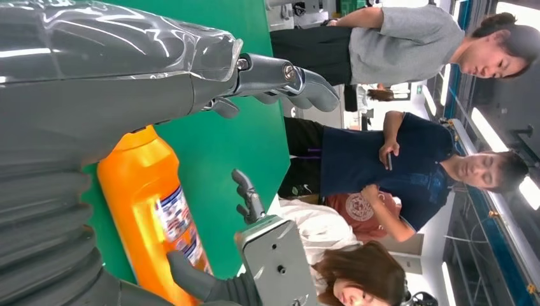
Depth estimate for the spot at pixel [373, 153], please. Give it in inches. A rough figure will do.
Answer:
I'd say 53 in.
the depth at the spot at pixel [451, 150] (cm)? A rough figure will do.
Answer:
Maybe 129 cm.
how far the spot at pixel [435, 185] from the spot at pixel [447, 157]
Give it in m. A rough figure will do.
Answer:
Around 0.14 m.
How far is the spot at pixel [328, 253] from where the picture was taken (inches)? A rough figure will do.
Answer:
Looks like 40 in.
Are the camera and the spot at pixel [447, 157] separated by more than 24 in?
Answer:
yes
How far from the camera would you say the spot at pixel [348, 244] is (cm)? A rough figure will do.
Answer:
Around 103 cm.
